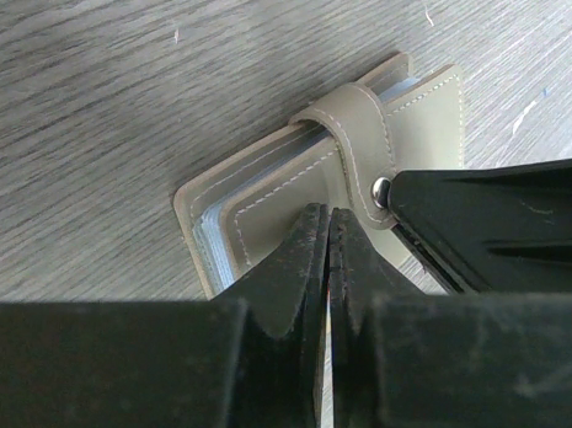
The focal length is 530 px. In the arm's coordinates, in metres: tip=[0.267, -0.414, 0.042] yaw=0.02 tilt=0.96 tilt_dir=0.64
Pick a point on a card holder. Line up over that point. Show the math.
Card holder: at (379, 129)
Going straight down, the gripper lands at: (325, 214)
Gap right in the picture ≈ 0.022 m
Gap up in the picture ≈ 0.020 m
Picture right, in the arm's axes = (cos(yaw), sin(yaw)) = (cos(0.02), sin(0.02)) = (1.000, 0.020)
Picture up, in the arm's axes = (-sin(yaw), cos(yaw)) = (-0.020, 1.000)
Move = gap right × picture right + gap up × picture up = 0.022 × (1.000, 0.020) + 0.020 × (-0.020, 1.000) = (0.022, 0.020) m
New position = tip + move = (0.267, -0.414) + (0.022, 0.020) = (0.289, -0.394) m
Distance to move = √(0.022² + 0.020²) = 0.030 m
Lined up already (within 0.02 m)? 0.030 ≥ 0.02, so no
